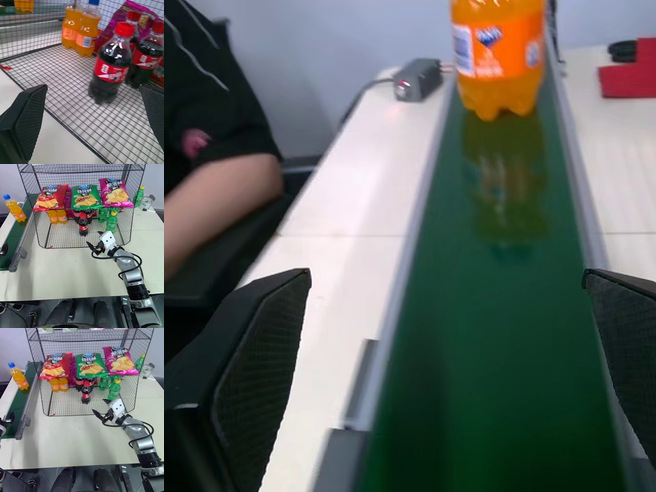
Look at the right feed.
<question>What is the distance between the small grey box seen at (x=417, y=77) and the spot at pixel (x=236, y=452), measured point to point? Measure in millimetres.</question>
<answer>Approx. 505 millimetres</answer>
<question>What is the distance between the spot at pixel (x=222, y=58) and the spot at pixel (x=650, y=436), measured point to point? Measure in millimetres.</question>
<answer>Approx. 649 millimetres</answer>
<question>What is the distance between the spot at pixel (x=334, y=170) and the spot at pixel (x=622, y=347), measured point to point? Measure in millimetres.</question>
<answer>Approx. 402 millimetres</answer>
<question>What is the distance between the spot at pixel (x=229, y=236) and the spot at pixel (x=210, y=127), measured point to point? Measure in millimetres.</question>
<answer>Approx. 149 millimetres</answer>
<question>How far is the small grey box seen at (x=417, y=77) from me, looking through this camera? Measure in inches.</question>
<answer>Approx. 19.8 inches</answer>
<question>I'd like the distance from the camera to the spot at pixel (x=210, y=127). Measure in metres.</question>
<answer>Approx. 0.527 metres</answer>
